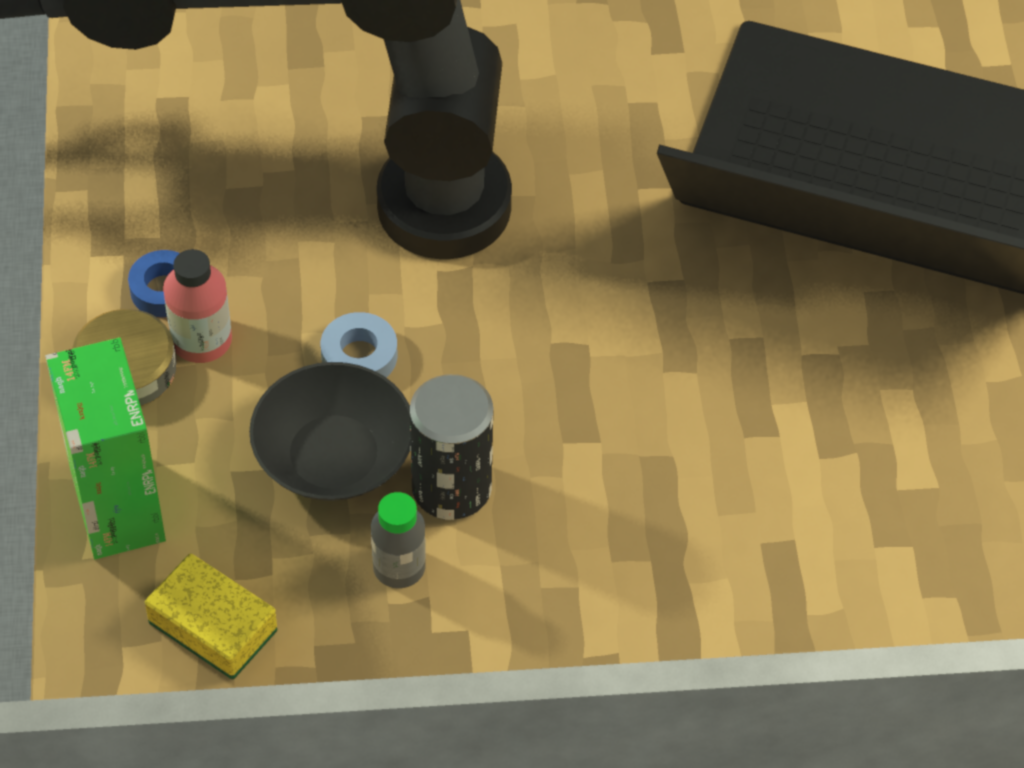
Which is nearer in depth, point <930, 209> or the box near <107, 447>? Use a full sentence.
Between point <930, 209> and the box near <107, 447>, the one that comes first in depth is the box near <107, 447>.
How far away does the bottle near <398, 541> sit from the point where this was shot? Use a full sentence.
From the look of it, the bottle near <398, 541> is 2.07 m from the camera.
What's the z-distance of the sponge near <211, 616> from the camera? Use a full sentence.
The range from the camera to the sponge near <211, 616> is 2.07 m.
